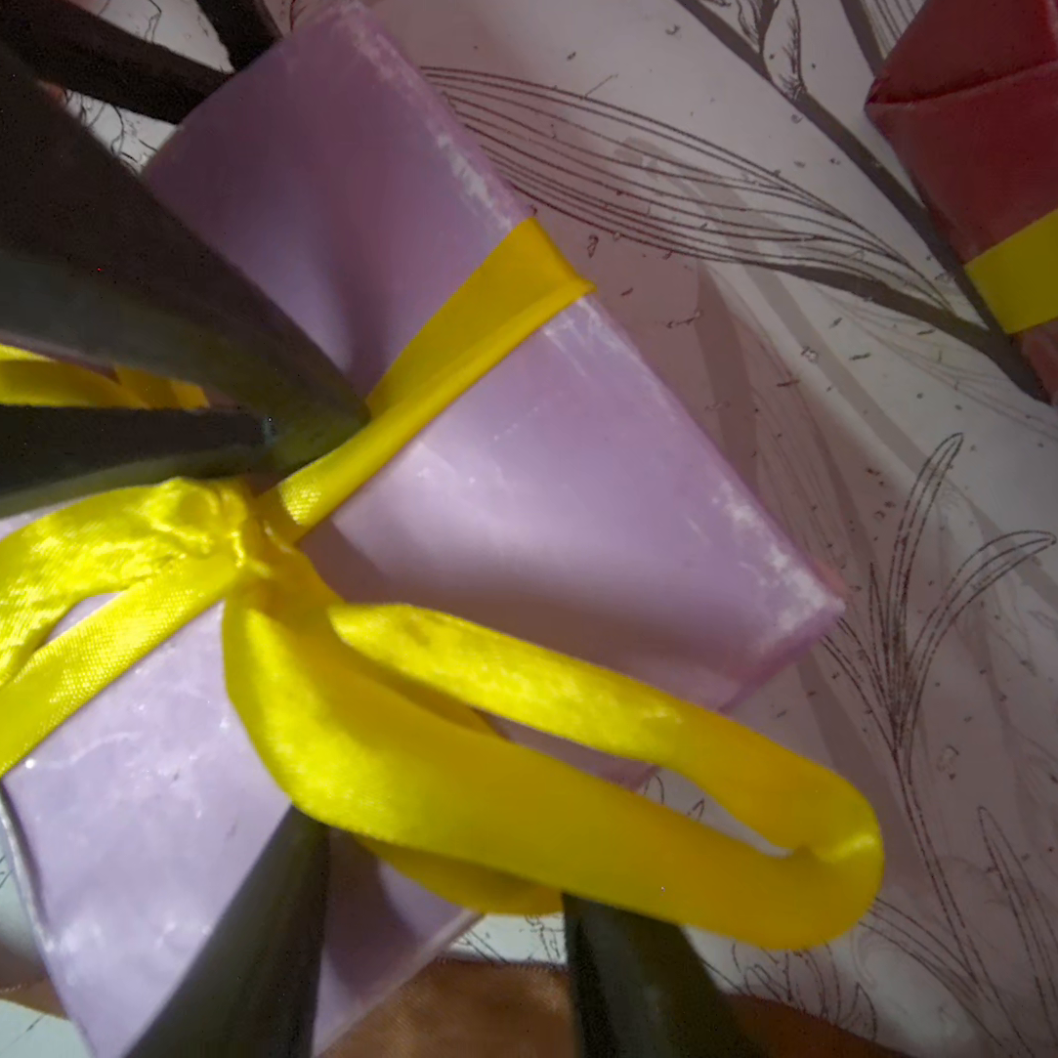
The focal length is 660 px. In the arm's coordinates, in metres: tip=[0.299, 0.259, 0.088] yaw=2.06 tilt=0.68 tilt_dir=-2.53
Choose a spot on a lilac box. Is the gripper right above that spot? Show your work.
Lilac box: at (542, 494)
Going straight down, the gripper lands at: (443, 835)
Offset right in the image ≈ 0.016 m
Offset up in the image ≈ 0.047 m
Image right, in the arm's axes = (cos(yaw), sin(yaw)) = (cos(2.06), sin(2.06)) = (-0.470, 0.883)
Image up, in the arm's axes = (-sin(yaw), cos(yaw)) = (-0.883, -0.470)
Move = offset right · image right + offset up · image up = 0.016 · (-0.470, 0.883) + 0.047 · (-0.883, -0.470) = (-0.049, -0.008) m
Goal = tip + move = (0.299, 0.259) + (-0.049, -0.008) = (0.250, 0.251) m
Distance to move = √((-0.049)² + (-0.008)²) = 0.050 m
Lined up (within 0.02 m)? 0.050 ≥ 0.02, so no
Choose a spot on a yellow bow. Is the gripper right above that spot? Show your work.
Yellow bow: at (534, 770)
Going straight down, the gripper lands at: (443, 835)
Offset right in the image ≈ 0.013 m
Offset up in the image ≈ 0.014 m
Image right, in the arm's axes = (cos(yaw), sin(yaw)) = (cos(2.06), sin(2.06)) = (-0.470, 0.883)
Image up, in the arm's axes = (-sin(yaw), cos(yaw)) = (-0.883, -0.470)
Move = offset right · image right + offset up · image up = 0.013 · (-0.470, 0.883) + 0.014 · (-0.883, -0.470) = (-0.018, 0.005) m
Goal = tip + move = (0.299, 0.259) + (-0.018, 0.005) = (0.281, 0.264) m
Distance to move = √((-0.018)² + 0.005²) = 0.019 m
Lined up (within 0.02 m)? 0.019 < 0.02, so yes
